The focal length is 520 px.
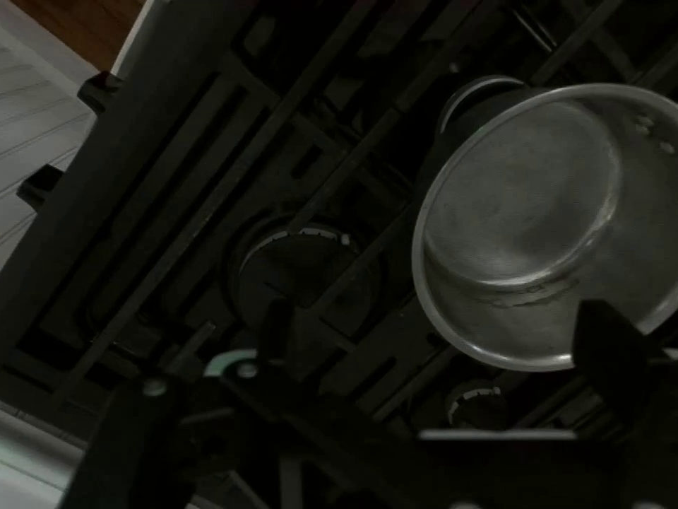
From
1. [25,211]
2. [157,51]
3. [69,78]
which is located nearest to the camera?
[157,51]

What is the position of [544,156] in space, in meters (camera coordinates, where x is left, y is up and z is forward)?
(-0.126, 0.060, 0.317)

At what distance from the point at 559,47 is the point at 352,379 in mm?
291

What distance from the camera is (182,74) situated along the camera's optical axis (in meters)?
0.291

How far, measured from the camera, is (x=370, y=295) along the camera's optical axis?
0.400 meters

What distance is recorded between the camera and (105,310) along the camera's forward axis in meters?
0.398

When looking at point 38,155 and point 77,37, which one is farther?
point 77,37

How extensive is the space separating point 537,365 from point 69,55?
119.8 cm

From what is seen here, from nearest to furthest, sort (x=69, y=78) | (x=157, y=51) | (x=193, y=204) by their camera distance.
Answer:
1. (x=157, y=51)
2. (x=193, y=204)
3. (x=69, y=78)

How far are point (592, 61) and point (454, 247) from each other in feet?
0.459

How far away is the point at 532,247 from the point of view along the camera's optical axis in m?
0.346

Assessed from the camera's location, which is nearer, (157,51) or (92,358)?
(157,51)

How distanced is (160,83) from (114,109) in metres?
0.034

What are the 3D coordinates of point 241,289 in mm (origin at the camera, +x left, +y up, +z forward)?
(73, -26, 389)

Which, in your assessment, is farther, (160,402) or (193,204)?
(193,204)

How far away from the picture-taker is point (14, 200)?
70.2 centimetres

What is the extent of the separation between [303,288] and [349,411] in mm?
300

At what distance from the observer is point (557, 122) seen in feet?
1.004

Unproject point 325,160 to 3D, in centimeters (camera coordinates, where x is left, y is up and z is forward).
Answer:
(0.9, 6.7, 36.9)

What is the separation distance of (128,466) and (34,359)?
1.162ft

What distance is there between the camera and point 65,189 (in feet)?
1.053

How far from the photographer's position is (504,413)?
1.549 ft

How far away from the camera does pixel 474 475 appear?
0.262ft
